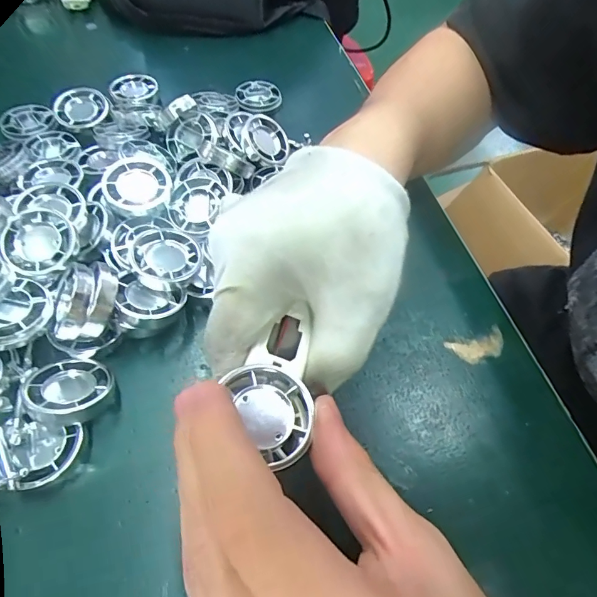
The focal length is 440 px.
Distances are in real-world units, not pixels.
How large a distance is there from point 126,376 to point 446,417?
169mm

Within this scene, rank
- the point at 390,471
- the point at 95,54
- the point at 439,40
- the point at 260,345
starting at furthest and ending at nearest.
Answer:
the point at 95,54 > the point at 439,40 > the point at 390,471 > the point at 260,345

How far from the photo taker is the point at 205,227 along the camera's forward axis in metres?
0.27

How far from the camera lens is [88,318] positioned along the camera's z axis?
0.702 feet

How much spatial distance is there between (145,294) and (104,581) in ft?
0.44

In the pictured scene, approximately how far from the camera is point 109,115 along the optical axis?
33.3 centimetres

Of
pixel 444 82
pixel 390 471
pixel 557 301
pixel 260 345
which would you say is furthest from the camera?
pixel 557 301

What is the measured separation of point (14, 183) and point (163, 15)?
26.6 cm

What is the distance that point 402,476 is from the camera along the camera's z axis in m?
0.21

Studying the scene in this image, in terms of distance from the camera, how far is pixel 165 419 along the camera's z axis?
0.22 meters

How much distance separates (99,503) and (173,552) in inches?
1.57

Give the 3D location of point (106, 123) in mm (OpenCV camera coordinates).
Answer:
(-145, -133, 332)

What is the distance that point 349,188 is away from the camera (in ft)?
0.61

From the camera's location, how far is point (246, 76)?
54.0 cm

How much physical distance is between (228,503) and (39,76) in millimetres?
617

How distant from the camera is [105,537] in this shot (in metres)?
0.19

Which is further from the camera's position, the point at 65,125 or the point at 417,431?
the point at 65,125

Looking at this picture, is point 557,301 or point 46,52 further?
point 46,52

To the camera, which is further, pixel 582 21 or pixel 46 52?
pixel 46 52

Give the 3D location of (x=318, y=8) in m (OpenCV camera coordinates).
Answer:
(0.023, -0.335, 0.505)

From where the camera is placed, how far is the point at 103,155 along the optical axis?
0.32 m

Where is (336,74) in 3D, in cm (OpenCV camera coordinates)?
(6.2, -36.8, 71.8)

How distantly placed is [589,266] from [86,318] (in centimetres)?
28.0
